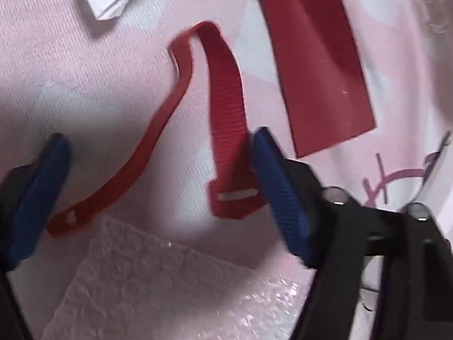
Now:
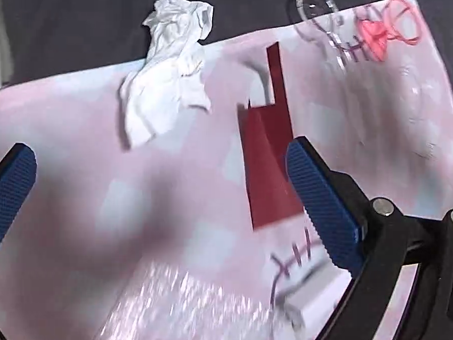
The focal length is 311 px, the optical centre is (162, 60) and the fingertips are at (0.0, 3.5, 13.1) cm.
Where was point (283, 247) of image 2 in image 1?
[350, 184]
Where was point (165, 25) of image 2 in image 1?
out of view
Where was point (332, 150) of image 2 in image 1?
[398, 31]
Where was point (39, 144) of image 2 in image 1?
out of view
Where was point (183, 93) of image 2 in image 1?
out of view
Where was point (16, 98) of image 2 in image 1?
out of view
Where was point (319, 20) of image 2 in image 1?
out of view
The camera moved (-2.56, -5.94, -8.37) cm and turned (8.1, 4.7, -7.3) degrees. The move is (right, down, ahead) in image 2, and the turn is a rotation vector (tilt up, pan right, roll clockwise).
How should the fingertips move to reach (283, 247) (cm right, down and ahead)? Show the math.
Match in image 1: (350, 184)
Lens distortion: too large to triangulate
Estimated depth ≈ 20.4 cm
Right of the camera ≈ 9.8 cm
Down from the camera ≈ 15.2 cm
Offset = (right, down, depth) - fingertips = (9.8, 15.2, 20.4) - (0.0, 3.5, 13.1) = (9.8, 11.7, 7.3) cm
Would the fingertips close on that exact spot? no
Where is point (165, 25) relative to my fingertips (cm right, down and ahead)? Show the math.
Match in image 1: out of view, so can't triangulate
Estimated depth ≈ 22.2 cm
Right of the camera = (x - centre x) · depth / focal length = (165 - 162) · 22.2 / 311 = 0.2 cm
Down from the camera = (y - centre y) · depth / focal length = (25 - 60) · 22.2 / 311 = -2.5 cm
Offset = (right, down, depth) - fingertips = (0.2, -2.5, 22.2) - (0.0, 3.5, 13.1) = (0.2, -6.0, 9.1) cm
Would the fingertips close on that exact spot? no
